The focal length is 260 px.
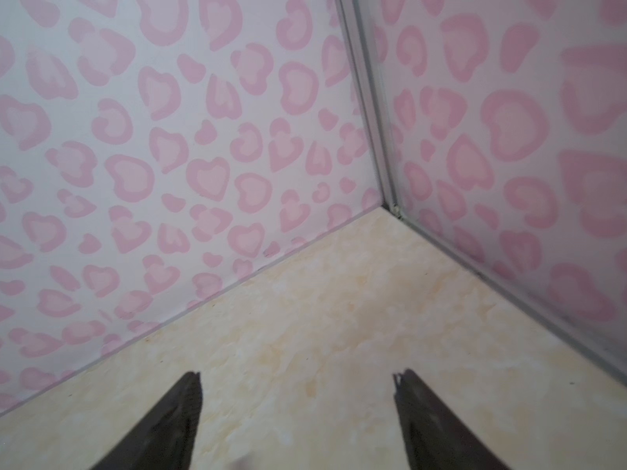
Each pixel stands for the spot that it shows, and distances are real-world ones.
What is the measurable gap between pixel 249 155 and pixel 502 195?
1.205ft

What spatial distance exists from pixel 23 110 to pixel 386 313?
1.804ft

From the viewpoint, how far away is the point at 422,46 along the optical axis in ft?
1.115

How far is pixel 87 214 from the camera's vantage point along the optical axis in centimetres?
40.5

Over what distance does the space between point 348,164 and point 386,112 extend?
0.104m

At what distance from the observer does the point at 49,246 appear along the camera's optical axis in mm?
405

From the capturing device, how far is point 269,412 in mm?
304

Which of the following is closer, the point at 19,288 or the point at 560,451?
the point at 560,451

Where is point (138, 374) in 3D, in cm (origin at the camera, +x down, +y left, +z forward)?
(21.7, 29.0, 41.7)

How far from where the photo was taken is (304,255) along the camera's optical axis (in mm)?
501

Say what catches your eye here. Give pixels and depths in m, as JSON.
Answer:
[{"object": "marbled floor", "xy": [328, 310], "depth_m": 0.384}]

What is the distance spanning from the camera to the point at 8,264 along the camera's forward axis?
1.299 ft

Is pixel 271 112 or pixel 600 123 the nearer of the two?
pixel 600 123

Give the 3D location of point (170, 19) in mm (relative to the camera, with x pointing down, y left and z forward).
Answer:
(-275, 196, 347)

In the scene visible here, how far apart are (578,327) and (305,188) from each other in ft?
1.343

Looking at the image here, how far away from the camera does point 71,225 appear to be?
0.403 metres

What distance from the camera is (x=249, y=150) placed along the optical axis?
0.446 metres

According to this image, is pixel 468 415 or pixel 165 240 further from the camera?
pixel 165 240
